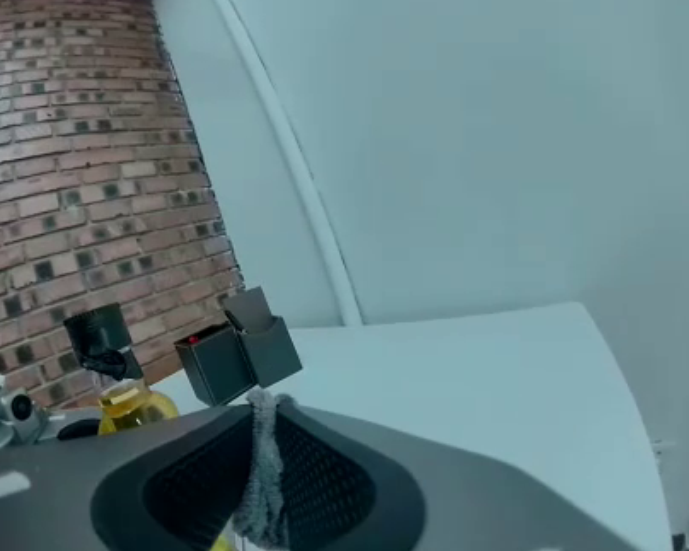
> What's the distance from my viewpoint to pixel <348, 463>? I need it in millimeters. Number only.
67
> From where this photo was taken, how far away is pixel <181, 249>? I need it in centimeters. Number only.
65.3
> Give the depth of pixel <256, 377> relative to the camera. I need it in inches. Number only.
14.7
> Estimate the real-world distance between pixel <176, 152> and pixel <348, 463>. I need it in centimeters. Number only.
93.5
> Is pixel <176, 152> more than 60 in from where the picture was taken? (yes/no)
No.
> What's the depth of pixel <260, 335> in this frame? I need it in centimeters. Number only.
38.8
